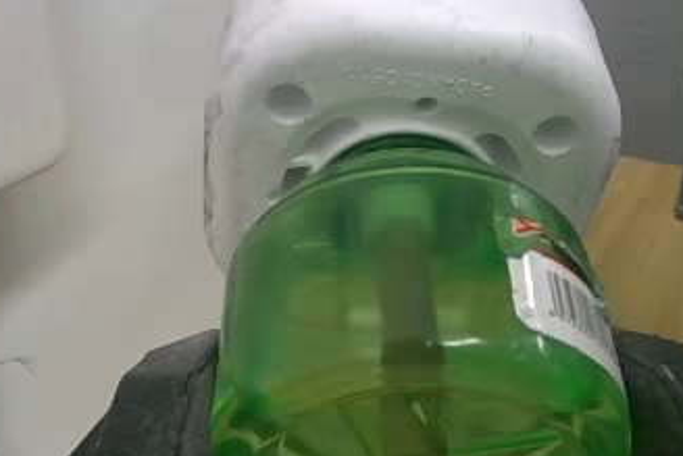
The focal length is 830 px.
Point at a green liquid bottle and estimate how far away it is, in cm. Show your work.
Pixel: (423, 411)
Endpoints: (221, 349), (613, 349)
Size in pixels = 613 - 221 = 392 px
Physical size ≈ 3.7 cm
Depth = focal length · physical size / size in pixels = 830 · 3.7 / 392 = 7.8 cm
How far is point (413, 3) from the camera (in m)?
0.091
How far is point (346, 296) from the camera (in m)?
0.075
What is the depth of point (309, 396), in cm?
7.1
